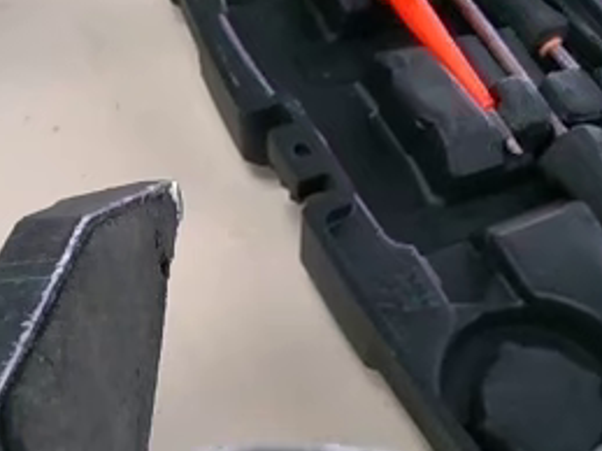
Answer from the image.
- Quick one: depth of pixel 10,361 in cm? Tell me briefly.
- Roughly 6.5 centimeters.
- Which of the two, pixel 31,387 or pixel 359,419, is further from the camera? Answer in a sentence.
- That would be pixel 359,419.
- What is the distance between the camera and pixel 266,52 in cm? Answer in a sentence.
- It's 29.4 centimeters away.
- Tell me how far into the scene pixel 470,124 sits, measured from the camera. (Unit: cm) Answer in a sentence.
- It's 27.4 centimeters away.
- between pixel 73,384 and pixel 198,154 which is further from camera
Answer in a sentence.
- Pixel 198,154 is the farther one.
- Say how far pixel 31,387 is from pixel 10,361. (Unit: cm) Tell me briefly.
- Approximately 0.2 centimeters.
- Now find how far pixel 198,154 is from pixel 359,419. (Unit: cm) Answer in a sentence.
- I get 9.5 centimeters.
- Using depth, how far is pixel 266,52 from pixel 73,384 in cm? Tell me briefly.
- roughly 23.2 centimeters
